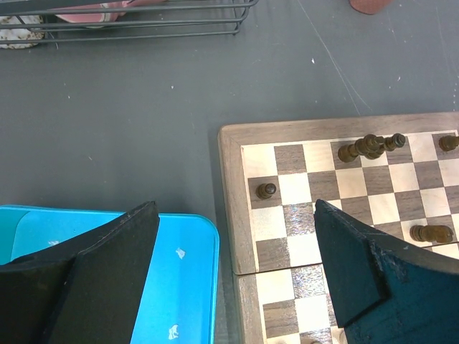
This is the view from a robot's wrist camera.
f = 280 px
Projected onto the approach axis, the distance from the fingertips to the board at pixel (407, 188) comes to 10 centimeters.
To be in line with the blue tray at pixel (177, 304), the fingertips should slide 5 centimeters to the left.
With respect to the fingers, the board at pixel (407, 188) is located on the right.
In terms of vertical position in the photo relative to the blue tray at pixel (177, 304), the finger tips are further up.
